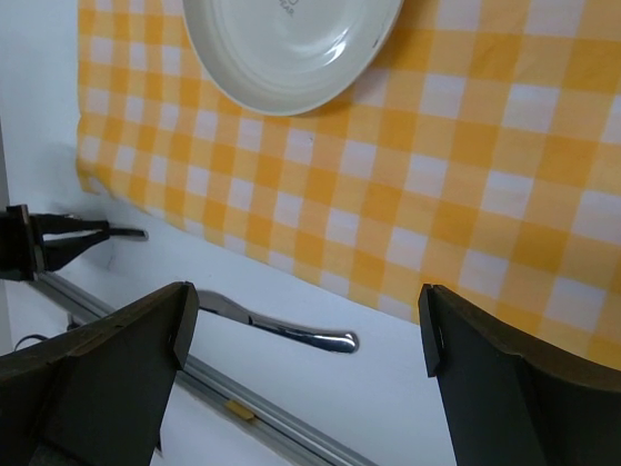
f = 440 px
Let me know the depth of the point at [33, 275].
45.4 cm

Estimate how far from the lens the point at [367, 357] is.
34.9 cm

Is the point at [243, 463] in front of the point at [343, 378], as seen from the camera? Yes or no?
no

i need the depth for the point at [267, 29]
33.4 cm

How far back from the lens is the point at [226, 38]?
35.5 cm

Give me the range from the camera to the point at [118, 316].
11.2 cm

